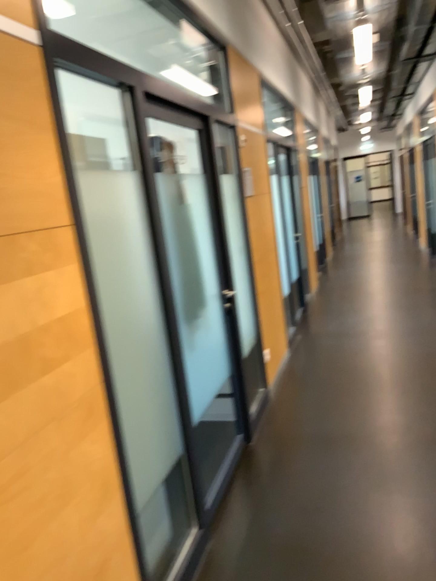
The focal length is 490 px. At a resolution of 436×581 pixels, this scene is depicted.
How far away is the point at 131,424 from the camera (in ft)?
5.87

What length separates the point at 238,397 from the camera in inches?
125

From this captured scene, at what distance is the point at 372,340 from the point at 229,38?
3.06 m

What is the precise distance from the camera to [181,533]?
2.22 metres

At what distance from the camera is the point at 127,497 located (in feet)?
5.54

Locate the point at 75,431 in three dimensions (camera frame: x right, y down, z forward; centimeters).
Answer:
(-41, 42, 139)

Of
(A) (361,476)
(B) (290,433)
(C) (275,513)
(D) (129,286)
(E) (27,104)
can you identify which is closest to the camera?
(E) (27,104)

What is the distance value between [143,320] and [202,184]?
1155 mm

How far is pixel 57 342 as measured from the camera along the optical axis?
135cm

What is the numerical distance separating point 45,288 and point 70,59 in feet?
2.55

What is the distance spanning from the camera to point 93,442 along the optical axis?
4.86 ft

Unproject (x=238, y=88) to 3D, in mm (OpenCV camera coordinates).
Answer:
(160, -1456, 3633)

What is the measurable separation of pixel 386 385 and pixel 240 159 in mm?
2081

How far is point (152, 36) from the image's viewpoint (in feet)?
12.8

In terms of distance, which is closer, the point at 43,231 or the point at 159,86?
the point at 43,231

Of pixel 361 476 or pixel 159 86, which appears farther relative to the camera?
pixel 361 476

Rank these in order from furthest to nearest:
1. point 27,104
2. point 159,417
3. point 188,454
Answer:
point 188,454
point 159,417
point 27,104

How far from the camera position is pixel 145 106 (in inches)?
84.0

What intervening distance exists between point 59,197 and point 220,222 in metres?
1.79

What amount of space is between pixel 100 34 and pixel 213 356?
2782 mm

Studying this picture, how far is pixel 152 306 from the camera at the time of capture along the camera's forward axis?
79.3 inches

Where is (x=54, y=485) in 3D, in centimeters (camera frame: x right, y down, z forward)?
(-43, 53, 129)

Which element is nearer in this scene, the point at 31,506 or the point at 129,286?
the point at 31,506
